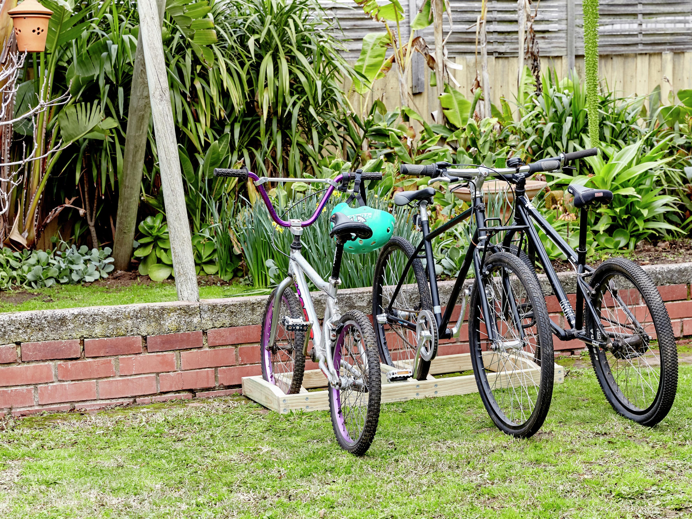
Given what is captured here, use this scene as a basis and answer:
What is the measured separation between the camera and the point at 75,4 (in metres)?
4.81

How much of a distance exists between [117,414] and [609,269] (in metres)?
2.42

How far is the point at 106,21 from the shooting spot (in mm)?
5027

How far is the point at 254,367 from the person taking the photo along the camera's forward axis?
3869 millimetres

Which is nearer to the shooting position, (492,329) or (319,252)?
(492,329)

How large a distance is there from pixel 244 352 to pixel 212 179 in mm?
1578

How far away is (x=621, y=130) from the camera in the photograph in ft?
19.2

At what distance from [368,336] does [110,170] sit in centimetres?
271

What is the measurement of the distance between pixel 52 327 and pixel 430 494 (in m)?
2.11

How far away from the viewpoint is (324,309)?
12.8ft

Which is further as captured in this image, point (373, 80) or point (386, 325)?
point (373, 80)

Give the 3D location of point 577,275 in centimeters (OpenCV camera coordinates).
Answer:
(104, 7, 317)

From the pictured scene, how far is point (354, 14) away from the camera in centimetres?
720

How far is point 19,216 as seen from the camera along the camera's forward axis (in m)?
4.66

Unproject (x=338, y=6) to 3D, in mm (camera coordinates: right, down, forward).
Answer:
(-78, -2556, 7164)

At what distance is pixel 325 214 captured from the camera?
4.21 meters

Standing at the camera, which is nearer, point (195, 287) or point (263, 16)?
point (195, 287)

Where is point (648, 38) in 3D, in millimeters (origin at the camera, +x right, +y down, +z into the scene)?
(3371, -2464, 7902)

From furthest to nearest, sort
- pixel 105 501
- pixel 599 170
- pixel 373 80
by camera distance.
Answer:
1. pixel 373 80
2. pixel 599 170
3. pixel 105 501

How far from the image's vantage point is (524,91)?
7.10 m

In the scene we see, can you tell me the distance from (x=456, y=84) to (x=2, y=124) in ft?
14.1

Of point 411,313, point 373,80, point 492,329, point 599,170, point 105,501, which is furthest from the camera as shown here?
point 373,80

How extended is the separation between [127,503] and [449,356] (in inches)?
80.9
